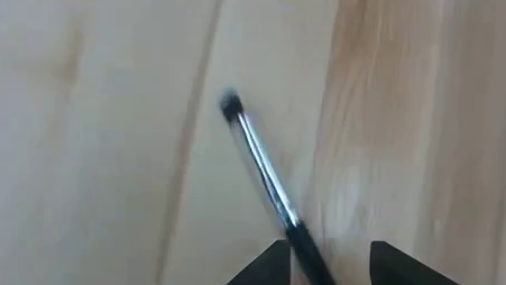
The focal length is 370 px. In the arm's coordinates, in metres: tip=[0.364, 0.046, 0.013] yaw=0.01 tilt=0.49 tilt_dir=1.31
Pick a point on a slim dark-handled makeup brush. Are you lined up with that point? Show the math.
Slim dark-handled makeup brush: pixel (301, 240)
Where the gripper would land: (316, 248)
Offset right in the image ≈ -0.005 m
Offset up in the image ≈ 0.003 m
Image right, in the arm's axes = (cos(yaw), sin(yaw)) = (cos(0.01), sin(0.01)) = (1.000, 0.010)
Image up, in the arm's axes = (-sin(yaw), cos(yaw)) = (-0.010, 1.000)
Move = offset right * image right + offset up * image up = -0.005 * (1.000, 0.010) + 0.003 * (-0.010, 1.000) = (-0.005, 0.003) m
Goal = tip + move = (0.364, 0.046) + (-0.005, 0.003) = (0.359, 0.049) m
Length of the move = sqrt((-0.005)^2 + 0.003^2) = 0.006 m
Lined up (within 0.02 m)? 0.006 < 0.02, so yes
